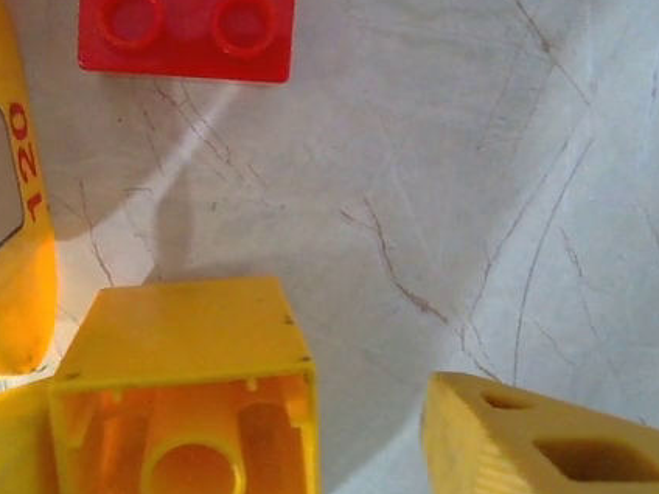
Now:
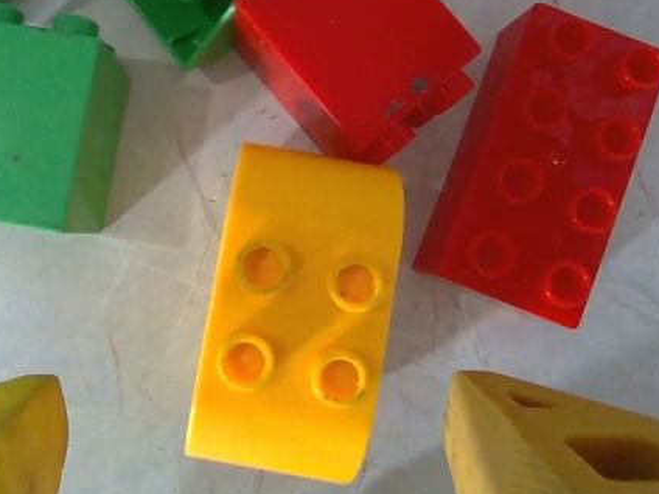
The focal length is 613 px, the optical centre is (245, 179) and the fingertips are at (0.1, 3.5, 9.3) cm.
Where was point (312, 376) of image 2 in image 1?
out of view
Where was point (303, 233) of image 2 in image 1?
out of view
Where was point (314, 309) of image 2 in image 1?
out of view
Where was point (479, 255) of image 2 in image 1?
[110, 22]
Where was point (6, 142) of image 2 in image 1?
out of view
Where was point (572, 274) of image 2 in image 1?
[253, 3]
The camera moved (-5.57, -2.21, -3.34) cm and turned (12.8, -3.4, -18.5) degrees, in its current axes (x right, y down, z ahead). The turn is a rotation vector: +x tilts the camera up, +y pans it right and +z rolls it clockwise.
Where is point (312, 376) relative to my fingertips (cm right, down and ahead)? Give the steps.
Same point in image 1: out of view, so can't triangulate
Depth ≈ 10.2 cm
Right of the camera = (x - centre x) * depth / focal length = (312 - 245) * 10.2 / 613 = 1.1 cm
Down from the camera = (y - centre y) * depth / focal length = (376 - 179) * 10.2 / 613 = 3.3 cm
From the fingertips = (right, down, depth) - fingertips = (1.1, 3.3, 10.2) - (0.1, 3.5, 9.3) = (1.0, -0.2, 0.9) cm
Between the fingers? maybe
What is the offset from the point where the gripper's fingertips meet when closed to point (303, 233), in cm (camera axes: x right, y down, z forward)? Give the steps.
Same point in image 1: out of view, so can't triangulate
Depth ≈ 10.8 cm
Right of the camera = (x - centre x) * depth / focal length = (303 - 245) * 10.8 / 613 = 1.0 cm
Down from the camera = (y - centre y) * depth / focal length = (233 - 179) * 10.8 / 613 = 1.0 cm
From the fingertips = (right, down, depth) - fingertips = (1.0, 1.0, 10.8) - (0.1, 3.5, 9.3) = (0.9, -2.5, 1.5) cm
Between the fingers? no
